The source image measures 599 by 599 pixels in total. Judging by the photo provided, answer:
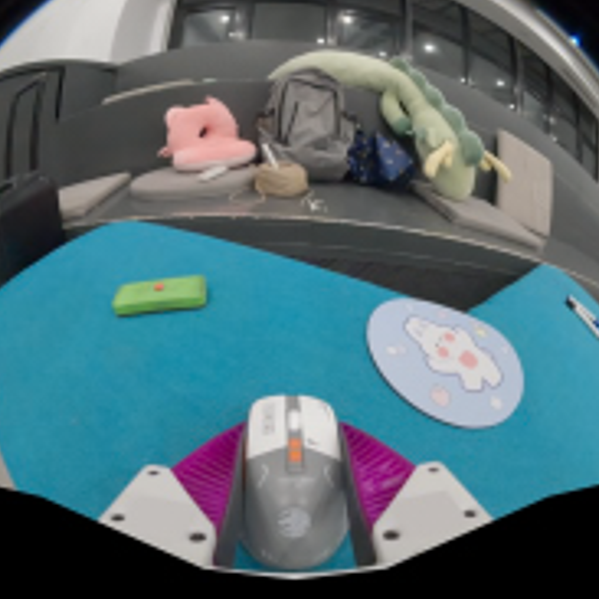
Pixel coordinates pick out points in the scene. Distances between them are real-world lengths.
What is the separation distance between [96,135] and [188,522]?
1.426 meters

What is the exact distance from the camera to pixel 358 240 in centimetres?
63.6

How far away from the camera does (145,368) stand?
231 millimetres

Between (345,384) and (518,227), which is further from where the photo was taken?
(518,227)

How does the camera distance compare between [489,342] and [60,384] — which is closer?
[60,384]

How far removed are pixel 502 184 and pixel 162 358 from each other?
1.466 metres

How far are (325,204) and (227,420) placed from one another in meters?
0.636

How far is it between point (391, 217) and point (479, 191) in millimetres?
841

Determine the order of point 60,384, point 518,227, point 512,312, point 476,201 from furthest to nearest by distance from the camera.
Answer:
point 476,201 → point 518,227 → point 512,312 → point 60,384

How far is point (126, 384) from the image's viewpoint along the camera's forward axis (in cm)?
21.2

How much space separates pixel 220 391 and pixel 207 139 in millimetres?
960

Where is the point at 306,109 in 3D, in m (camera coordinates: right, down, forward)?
(0.025, -0.646, 0.814)

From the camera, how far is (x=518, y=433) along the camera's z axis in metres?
0.191

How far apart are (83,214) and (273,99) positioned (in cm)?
70.1

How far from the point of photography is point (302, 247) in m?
0.636

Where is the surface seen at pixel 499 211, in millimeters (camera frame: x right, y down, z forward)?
(898, -417, 1011)

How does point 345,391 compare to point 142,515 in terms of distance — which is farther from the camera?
point 345,391

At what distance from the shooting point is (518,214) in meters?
1.062

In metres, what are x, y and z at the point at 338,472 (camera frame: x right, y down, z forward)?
(0.019, 0.081, 0.116)

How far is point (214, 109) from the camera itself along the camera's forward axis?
2.740 feet

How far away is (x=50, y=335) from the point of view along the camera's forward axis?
241 mm

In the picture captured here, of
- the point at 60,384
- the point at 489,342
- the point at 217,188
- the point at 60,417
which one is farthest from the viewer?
the point at 217,188

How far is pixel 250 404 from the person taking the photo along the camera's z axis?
216 millimetres
